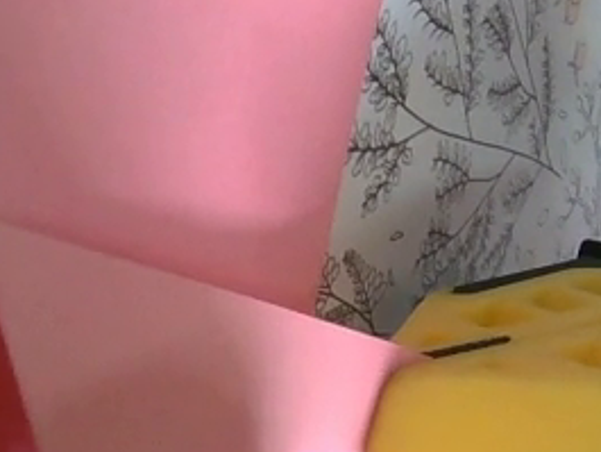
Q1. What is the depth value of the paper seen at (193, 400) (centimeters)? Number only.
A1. 11.2

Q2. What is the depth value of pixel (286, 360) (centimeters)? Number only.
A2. 12.1

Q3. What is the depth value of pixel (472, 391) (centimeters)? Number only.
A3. 11.8

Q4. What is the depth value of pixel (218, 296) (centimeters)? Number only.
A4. 11.1

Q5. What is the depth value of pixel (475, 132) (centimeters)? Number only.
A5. 18.7

